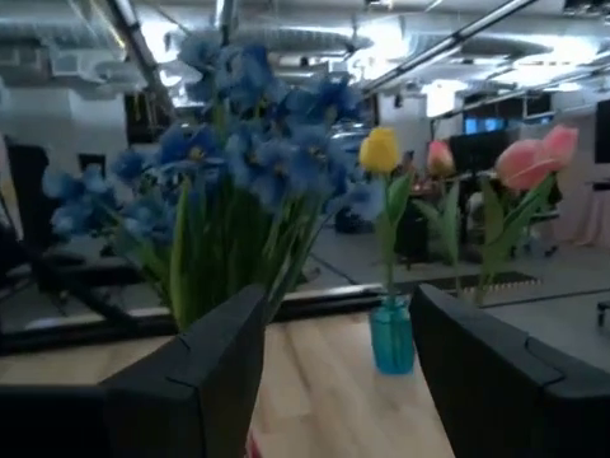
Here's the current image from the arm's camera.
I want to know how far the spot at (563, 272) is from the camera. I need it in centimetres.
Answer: 382 cm.
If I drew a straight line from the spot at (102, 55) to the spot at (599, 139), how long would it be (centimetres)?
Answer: 481 cm.
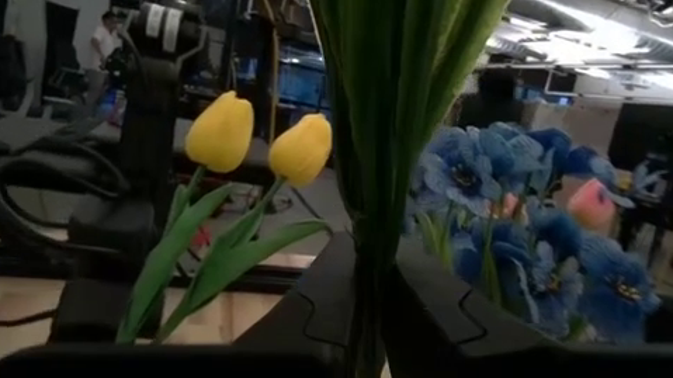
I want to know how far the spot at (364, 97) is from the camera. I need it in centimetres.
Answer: 8 cm.
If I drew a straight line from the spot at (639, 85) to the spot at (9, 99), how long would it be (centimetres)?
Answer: 626 cm.
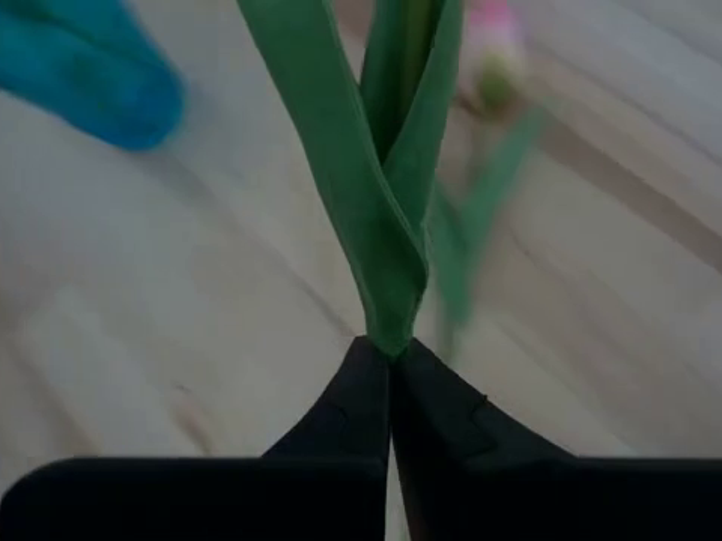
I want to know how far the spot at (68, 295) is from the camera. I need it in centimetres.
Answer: 26 cm.
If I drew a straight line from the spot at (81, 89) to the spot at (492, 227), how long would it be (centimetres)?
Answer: 19 cm.
